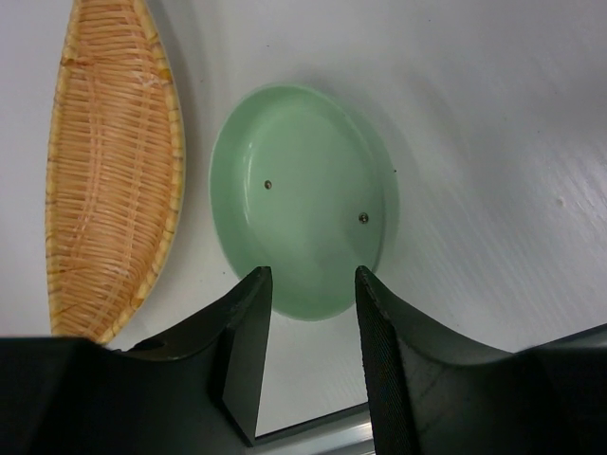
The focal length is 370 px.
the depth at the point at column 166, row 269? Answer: 25.7 cm
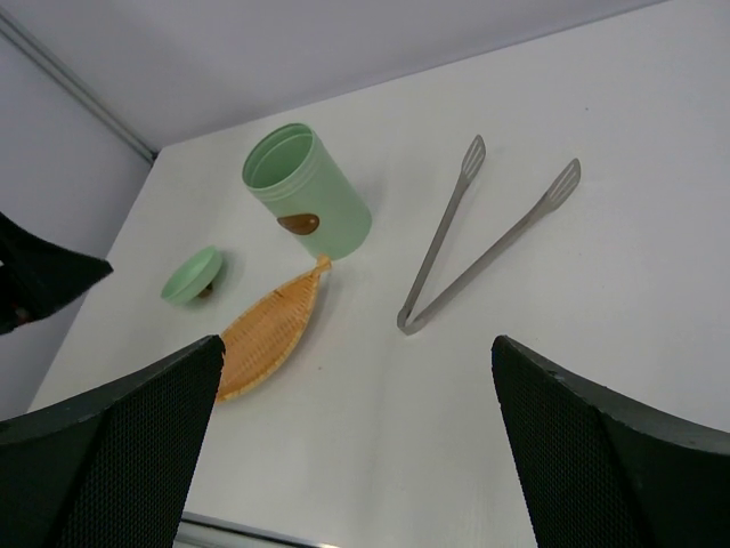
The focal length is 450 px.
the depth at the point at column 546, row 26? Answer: 68.3 cm
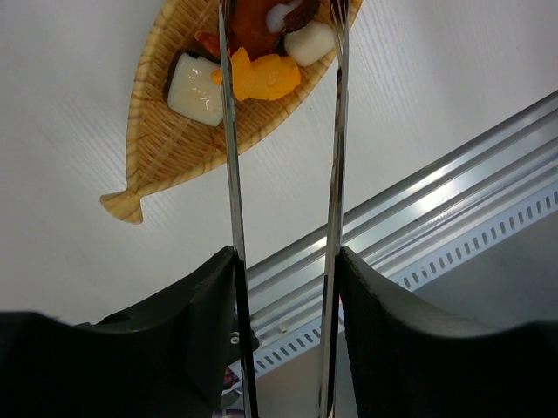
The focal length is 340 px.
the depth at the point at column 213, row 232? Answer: 32.0 cm
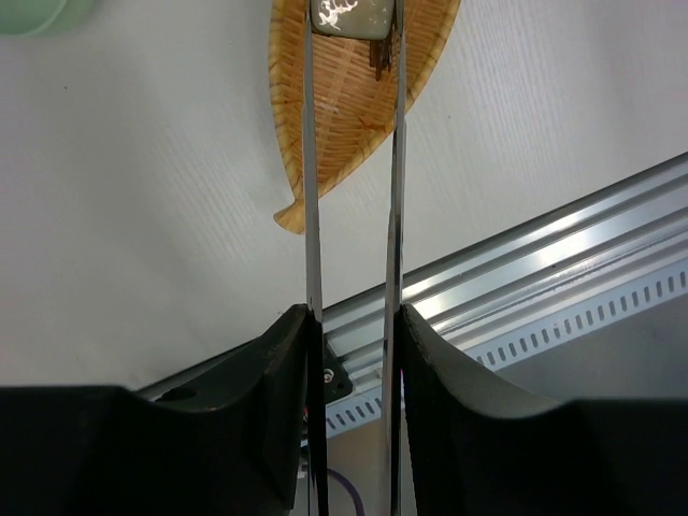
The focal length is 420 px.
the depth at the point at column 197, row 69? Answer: 28.9 cm
